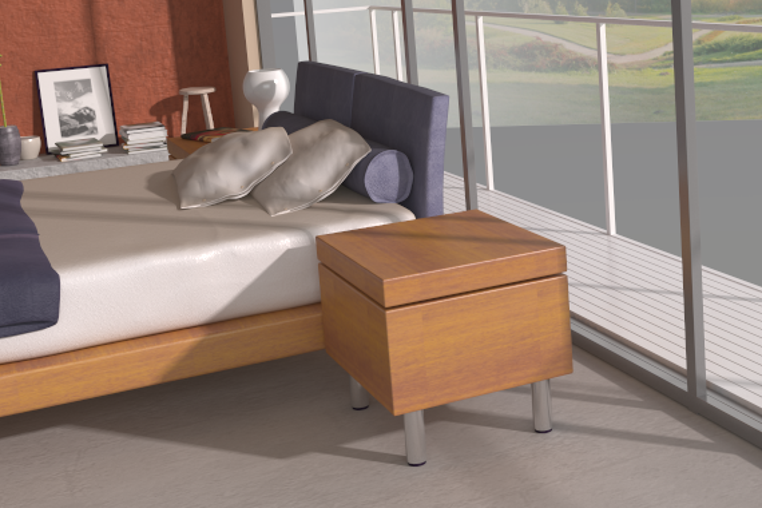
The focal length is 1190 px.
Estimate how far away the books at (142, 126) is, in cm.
773.0
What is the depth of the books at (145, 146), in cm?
774.8
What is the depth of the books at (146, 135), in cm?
773.0
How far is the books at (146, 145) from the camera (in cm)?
772.1
